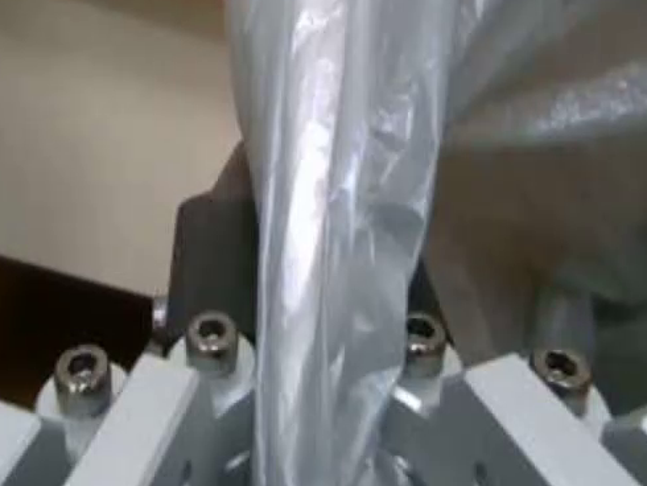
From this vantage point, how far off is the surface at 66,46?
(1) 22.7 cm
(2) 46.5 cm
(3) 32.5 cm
(3)
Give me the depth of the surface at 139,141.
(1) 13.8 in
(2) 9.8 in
(1)
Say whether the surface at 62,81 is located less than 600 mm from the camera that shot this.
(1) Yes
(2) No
(1)
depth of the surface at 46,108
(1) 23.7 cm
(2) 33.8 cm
(2)
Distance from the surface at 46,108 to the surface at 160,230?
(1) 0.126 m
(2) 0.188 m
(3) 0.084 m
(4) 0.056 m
(3)
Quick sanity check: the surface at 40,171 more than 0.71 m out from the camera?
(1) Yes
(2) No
(2)
